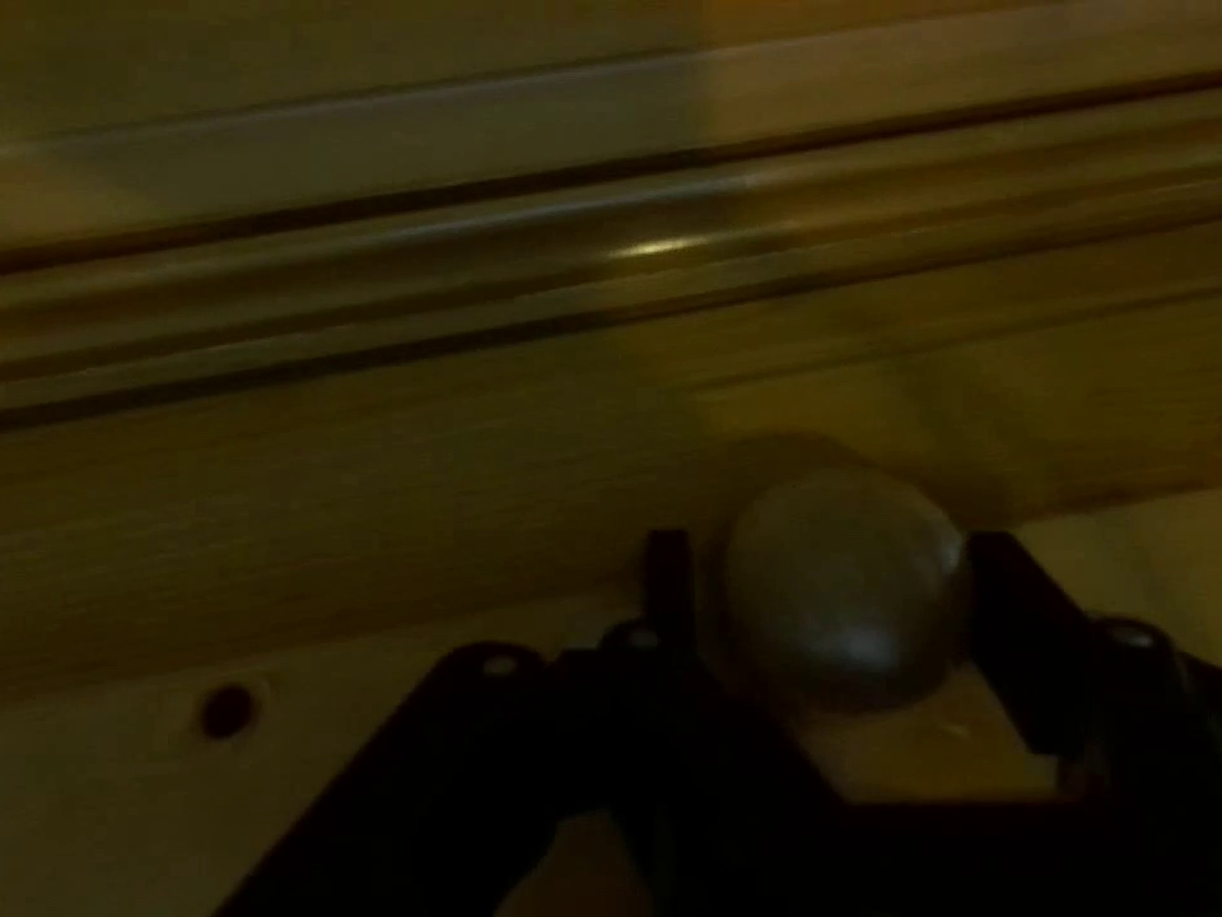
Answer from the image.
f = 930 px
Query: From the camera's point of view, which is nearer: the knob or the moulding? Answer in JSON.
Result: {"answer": "knob"}
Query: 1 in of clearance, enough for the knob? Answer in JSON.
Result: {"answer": false}
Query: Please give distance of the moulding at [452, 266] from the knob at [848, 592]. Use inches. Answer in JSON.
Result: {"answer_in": 4}
